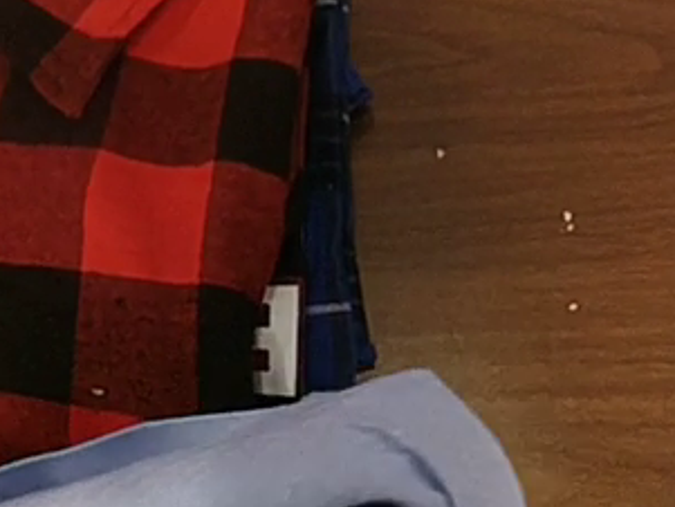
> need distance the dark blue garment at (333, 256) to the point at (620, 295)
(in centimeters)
11.5 centimetres
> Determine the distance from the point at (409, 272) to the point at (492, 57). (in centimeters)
10.4 centimetres
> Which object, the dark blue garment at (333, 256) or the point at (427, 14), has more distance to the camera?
the point at (427, 14)
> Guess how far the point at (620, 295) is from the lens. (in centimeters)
28.5 centimetres
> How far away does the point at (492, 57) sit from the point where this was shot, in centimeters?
32.0 centimetres
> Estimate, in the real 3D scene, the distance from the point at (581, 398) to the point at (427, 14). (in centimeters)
17.9 centimetres
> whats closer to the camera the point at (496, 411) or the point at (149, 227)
the point at (149, 227)
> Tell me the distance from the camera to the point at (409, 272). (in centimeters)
29.3 centimetres
